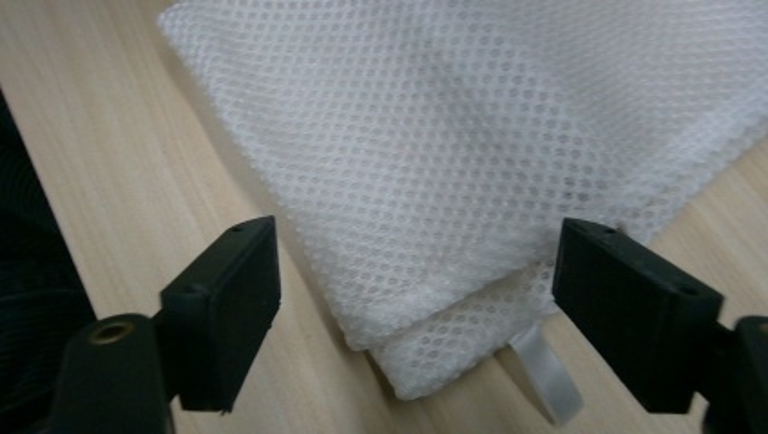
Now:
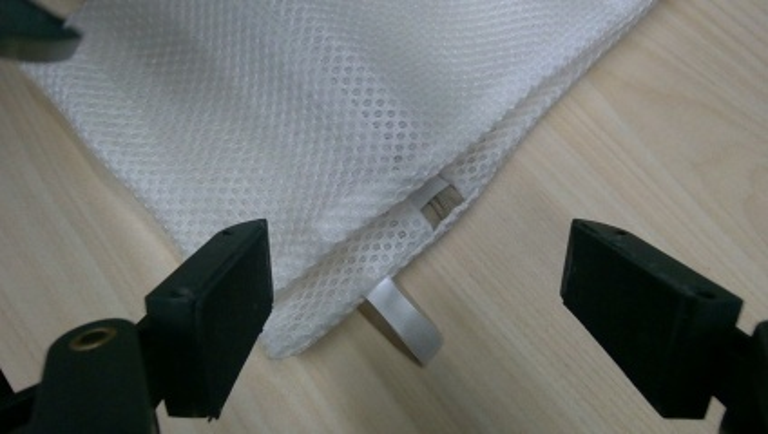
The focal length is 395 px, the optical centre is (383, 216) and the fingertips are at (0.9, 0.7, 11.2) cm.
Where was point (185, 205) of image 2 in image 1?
[323, 209]
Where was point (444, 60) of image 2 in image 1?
[636, 81]
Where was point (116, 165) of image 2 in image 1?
[253, 153]
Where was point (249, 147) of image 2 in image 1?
[397, 154]
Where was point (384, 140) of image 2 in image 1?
[566, 171]
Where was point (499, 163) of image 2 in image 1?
[679, 210]
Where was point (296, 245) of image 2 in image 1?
[442, 274]
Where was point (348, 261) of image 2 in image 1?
[490, 298]
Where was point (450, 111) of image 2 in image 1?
[643, 145]
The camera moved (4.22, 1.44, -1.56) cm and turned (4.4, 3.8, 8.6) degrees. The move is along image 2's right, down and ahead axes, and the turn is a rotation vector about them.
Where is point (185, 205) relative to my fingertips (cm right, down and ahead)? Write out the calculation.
In image 1: (323, 209)
Lens distortion: small
With the camera's turn undone = (323, 209) rotated by (-4.4, -3.8, -8.6) degrees = (298, 251)
Disparity in x = 298 - 185 = 113 px
Pixels from centre = 298 - 383 = -85 px
Depth = (focal length · move right - pixels from centre · move ahead) / disparity = (395 · 4.22 - (-85) · (-1.56)) / 113 = (1666.9 - 132.6) / 113 = 1534.3 / 113 = 13.6 cm
Right of the camera = (x - centre x) · depth / focal length = (185 - 383) · 13.6 / 395 = -6.8 cm
Down from the camera = (y - centre y) · depth / focal length = (205 - 216) · 13.6 / 395 = -0.4 cm
Offset = (right, down, depth) - fingertips = (-6.8, -0.4, 13.6) - (0.9, 0.7, 11.2) = (-7.7, -1.1, 2.4) cm
Would closing now pinch that exact spot? no
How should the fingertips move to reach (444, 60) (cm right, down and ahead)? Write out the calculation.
In image 1: (636, 81)
Lens distortion: small
With the camera's turn undone = (636, 81) rotated by (-4.4, -3.8, -8.6) degrees = (576, 86)
Disparity in x = 576 - 444 = 132 px
Pixels from centre = 576 - 383 = 193 px
Depth = (focal length · move right - pixels from centre · move ahead) / disparity = (395 · 4.22 - 193 · (-1.56)) / 132 = (1666.9 - (-301.08)) / 132 = 1967.98 / 132 = 14.9 cm
Right of the camera = (x - centre x) · depth / focal length = (444 - 383) · 14.9 / 395 = 2.3 cm
Down from the camera = (y - centre y) · depth / focal length = (60 - 216) · 14.9 / 395 = -5.9 cm
Offset = (right, down, depth) - fingertips = (2.3, -5.9, 14.9) - (0.9, 0.7, 11.2) = (1.4, -6.6, 3.7) cm
Would closing now pinch that exact spot? no
